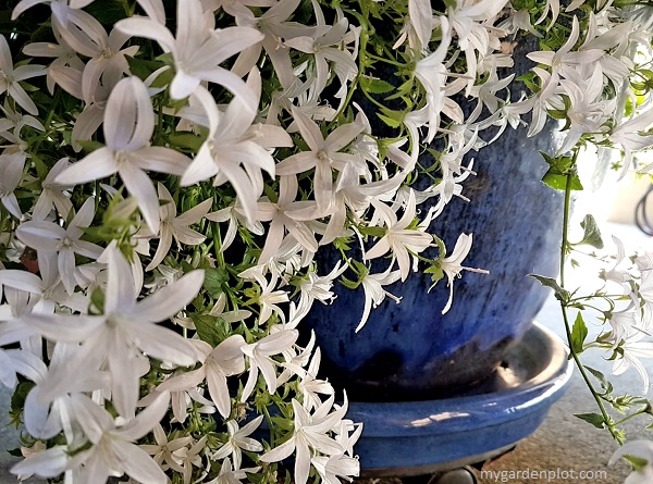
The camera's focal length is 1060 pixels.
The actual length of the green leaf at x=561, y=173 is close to 0.025m.
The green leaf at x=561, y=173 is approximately 0.016m in width.
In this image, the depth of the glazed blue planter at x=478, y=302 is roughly 0.579m.
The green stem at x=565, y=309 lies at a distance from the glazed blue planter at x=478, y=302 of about 0.095m.
